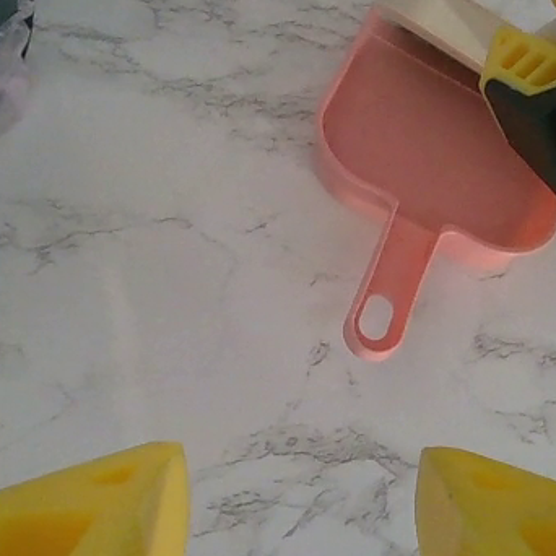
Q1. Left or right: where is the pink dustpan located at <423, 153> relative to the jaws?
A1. right

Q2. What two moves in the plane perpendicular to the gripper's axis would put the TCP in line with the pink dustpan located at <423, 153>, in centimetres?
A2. right: 6; down: 4

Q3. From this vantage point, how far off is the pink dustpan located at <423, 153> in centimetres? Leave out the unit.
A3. 36

